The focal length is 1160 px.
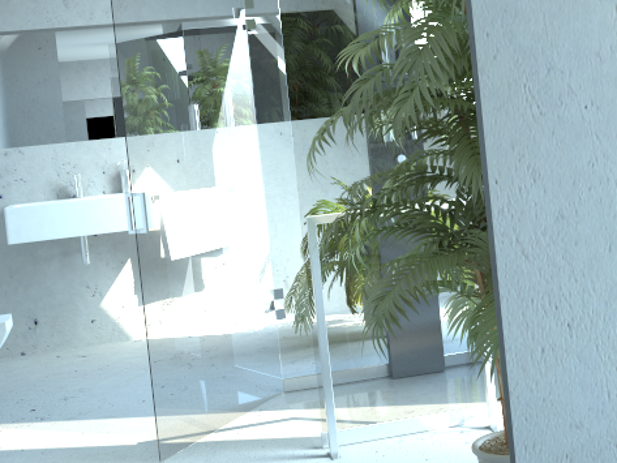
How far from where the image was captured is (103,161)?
1.91 m

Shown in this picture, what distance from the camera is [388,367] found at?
2011 millimetres

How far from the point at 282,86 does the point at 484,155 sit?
0.37 metres

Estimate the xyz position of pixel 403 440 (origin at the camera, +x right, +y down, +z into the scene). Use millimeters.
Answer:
(166, 361, 2025)

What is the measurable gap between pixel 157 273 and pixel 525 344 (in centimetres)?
65

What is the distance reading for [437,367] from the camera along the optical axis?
6.65ft

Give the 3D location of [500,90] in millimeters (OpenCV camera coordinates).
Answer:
(334, -246, 1992)

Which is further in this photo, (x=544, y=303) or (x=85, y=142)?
(x=544, y=303)

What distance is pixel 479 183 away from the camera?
2.02 meters

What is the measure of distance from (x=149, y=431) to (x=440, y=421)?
1.62 ft

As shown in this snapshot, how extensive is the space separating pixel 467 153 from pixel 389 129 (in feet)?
0.48

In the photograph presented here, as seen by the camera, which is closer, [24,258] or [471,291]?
[24,258]

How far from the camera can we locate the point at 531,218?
2.02 meters

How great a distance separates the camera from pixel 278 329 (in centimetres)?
198

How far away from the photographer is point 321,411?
200 cm

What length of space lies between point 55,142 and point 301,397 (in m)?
0.59

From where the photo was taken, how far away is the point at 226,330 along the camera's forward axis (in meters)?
1.96

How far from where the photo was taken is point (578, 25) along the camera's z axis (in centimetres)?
201

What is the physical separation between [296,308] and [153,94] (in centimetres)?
43

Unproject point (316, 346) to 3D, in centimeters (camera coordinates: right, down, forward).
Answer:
(1, 19, 199)
